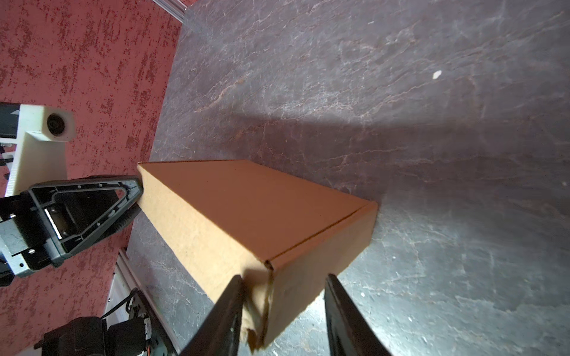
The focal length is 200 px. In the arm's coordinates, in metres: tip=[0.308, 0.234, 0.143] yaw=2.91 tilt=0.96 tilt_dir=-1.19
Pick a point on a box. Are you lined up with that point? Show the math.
Box: at (246, 209)
Where the gripper would land, going straight down: (279, 286)
Error right in the image ~ -0.034 m
Error up in the image ~ 0.037 m
Image right, in the arm's axes = (cos(yaw), sin(yaw)) = (cos(2.91), sin(2.91)) = (-0.973, 0.230)
Image up, in the arm's axes = (-sin(yaw), cos(yaw)) = (-0.230, -0.973)
Move = error right * image right + error up * image up = -0.034 * (-0.973, 0.230) + 0.037 * (-0.230, -0.973) = (0.025, -0.044) m
Goal = tip + move = (0.308, 0.234) + (0.025, -0.044) = (0.333, 0.190) m
Length of the move = sqrt(0.025**2 + (-0.044)**2) = 0.051 m
Lined up (within 0.02 m)? 0.051 >= 0.02, so no
